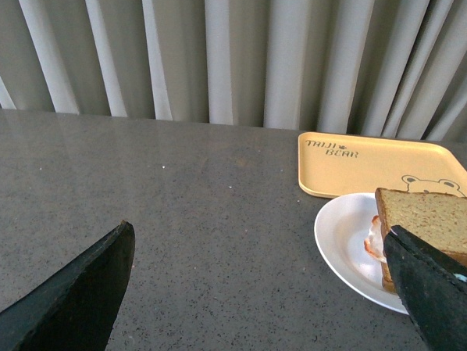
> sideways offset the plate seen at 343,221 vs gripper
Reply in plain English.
Measured sideways from the fingers, the position of the plate seen at 343,221 is 151 mm to the right.
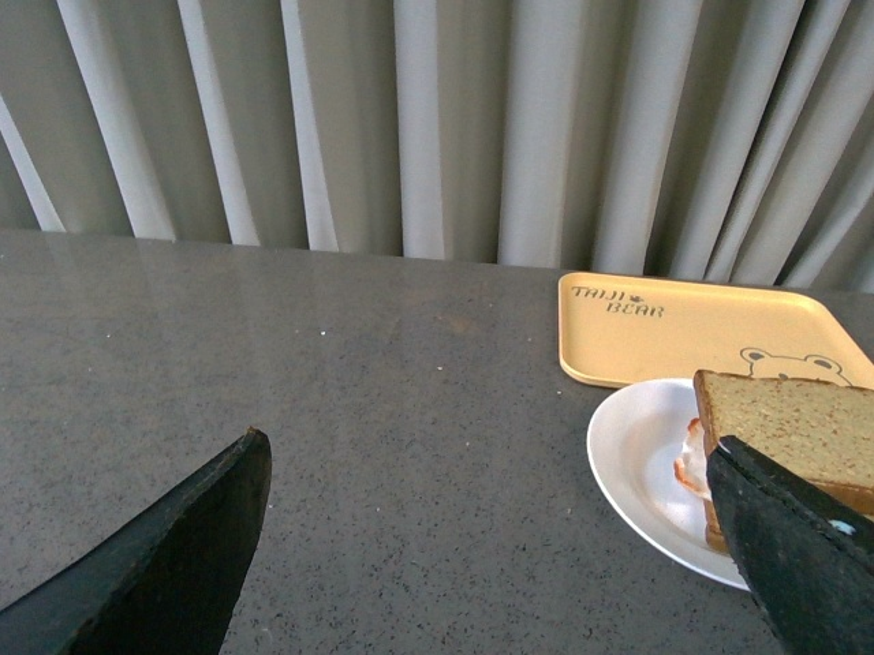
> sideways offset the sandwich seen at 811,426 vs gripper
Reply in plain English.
Measured sideways from the fingers, the position of the sandwich seen at 811,426 is 243 mm to the right.
